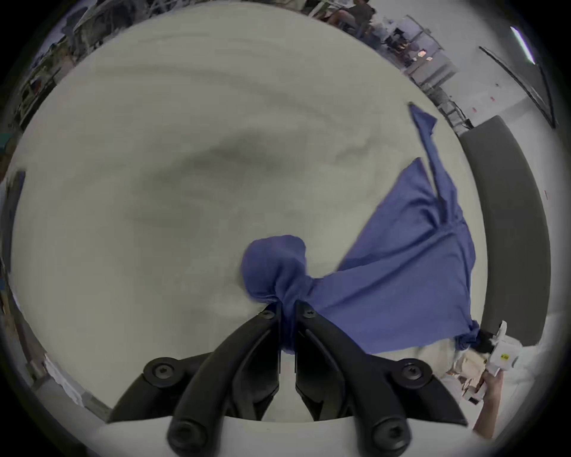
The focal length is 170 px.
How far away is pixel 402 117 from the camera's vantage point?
0.268 m

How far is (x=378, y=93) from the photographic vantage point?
0.820ft

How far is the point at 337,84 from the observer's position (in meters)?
0.206

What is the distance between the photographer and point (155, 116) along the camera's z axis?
0.388 feet
